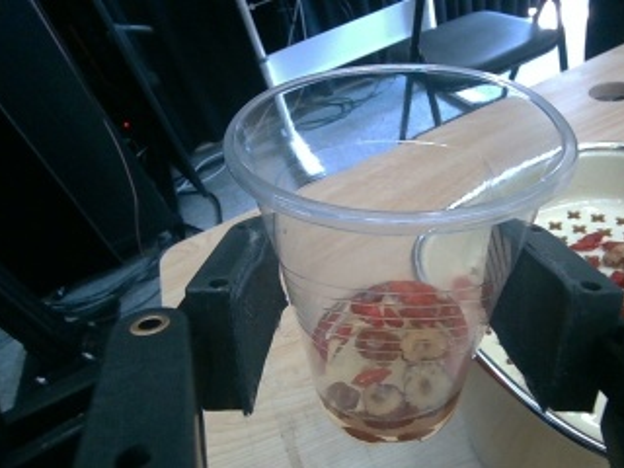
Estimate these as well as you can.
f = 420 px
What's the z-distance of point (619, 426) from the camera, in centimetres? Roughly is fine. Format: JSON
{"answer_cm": 6}
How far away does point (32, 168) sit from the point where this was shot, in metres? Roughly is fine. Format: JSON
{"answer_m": 1.21}
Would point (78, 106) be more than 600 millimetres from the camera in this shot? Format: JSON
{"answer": true}
